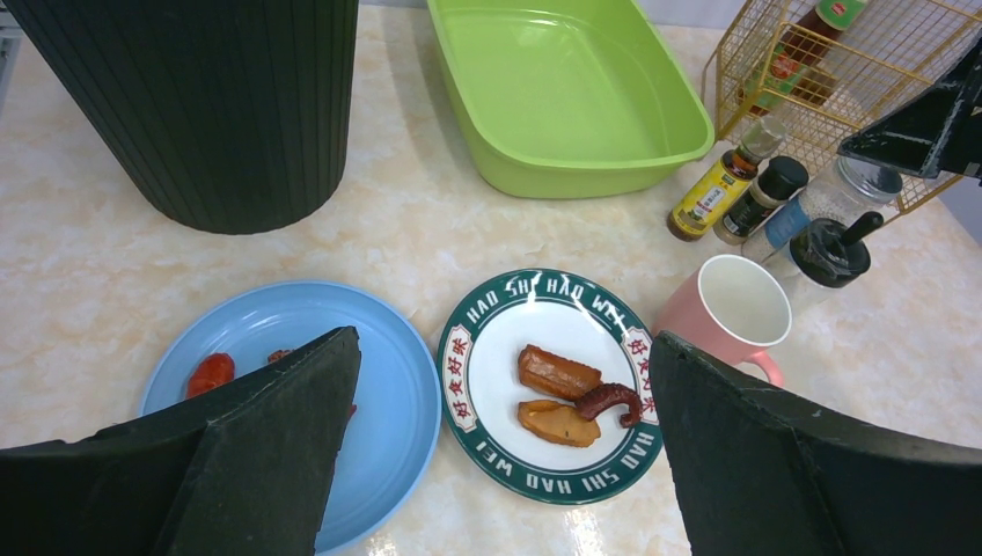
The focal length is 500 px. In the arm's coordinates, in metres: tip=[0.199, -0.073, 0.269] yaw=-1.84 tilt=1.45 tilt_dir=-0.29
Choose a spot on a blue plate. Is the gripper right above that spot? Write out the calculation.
Blue plate: at (271, 319)
Going straight down, the gripper lands at: (421, 495)
Gap right in the image ≈ -0.129 m
Gap up in the image ≈ 0.119 m
Image right, in the arm's axes = (cos(yaw), sin(yaw)) = (cos(-1.84), sin(-1.84)) = (-0.266, -0.964)
Image up, in the arm's axes = (-sin(yaw), cos(yaw)) = (0.964, -0.266)
Move = gap right × image right + gap up × image up = -0.129 × (-0.266, -0.964) + 0.119 × (0.964, -0.266) = (0.149, 0.093) m
Target = tip + move = (0.199, -0.073) + (0.149, 0.093) = (0.348, 0.020) m
Distance to move = √(0.149² + 0.093²) = 0.176 m
Lined up (within 0.02 m)? 0.176 ≥ 0.02, so no
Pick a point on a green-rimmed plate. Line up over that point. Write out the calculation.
Green-rimmed plate: at (543, 307)
Going straight down, the gripper lands at: (421, 495)
Gap right in the image ≈ 0.095 m
Gap up in the image ≈ 0.162 m
Image right, in the arm's axes = (cos(yaw), sin(yaw)) = (cos(-1.84), sin(-1.84)) = (-0.266, -0.964)
Image up, in the arm's axes = (-sin(yaw), cos(yaw)) = (0.964, -0.266)
Move = gap right × image right + gap up × image up = 0.095 × (-0.266, -0.964) + 0.162 × (0.964, -0.266) = (0.131, -0.135) m
Target = tip + move = (0.199, -0.073) + (0.131, -0.135) = (0.330, -0.208) m
Distance to move = √(0.131² + (-0.135)²) = 0.188 m
Lined up before the move (within 0.02 m)? 0.188 ≥ 0.02, so no
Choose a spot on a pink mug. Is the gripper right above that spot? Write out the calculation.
Pink mug: at (741, 312)
Going straight down, the gripper lands at: (421, 495)
Gap right in the image ≈ 0.255 m
Gap up in the image ≈ 0.146 m
Image right, in the arm's axes = (cos(yaw), sin(yaw)) = (cos(-1.84), sin(-1.84)) = (-0.266, -0.964)
Image up, in the arm's axes = (-sin(yaw), cos(yaw)) = (0.964, -0.266)
Move = gap right × image right + gap up × image up = 0.255 × (-0.266, -0.964) + 0.146 × (0.964, -0.266) = (0.073, -0.285) m
Target = tip + move = (0.199, -0.073) + (0.073, -0.285) = (0.272, -0.358) m
Distance to move = √(0.073² + (-0.285)²) = 0.294 m
Lined up (within 0.02 m)? 0.294 ≥ 0.02, so no
